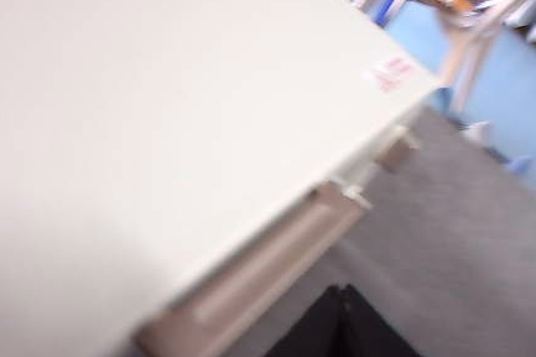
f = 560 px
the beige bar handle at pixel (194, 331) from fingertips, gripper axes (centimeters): left by 5.9, down by 6.1, forward by 8.7
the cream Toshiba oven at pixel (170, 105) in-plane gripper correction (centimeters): left by 8.5, up by 1.3
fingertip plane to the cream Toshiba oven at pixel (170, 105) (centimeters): 16.9
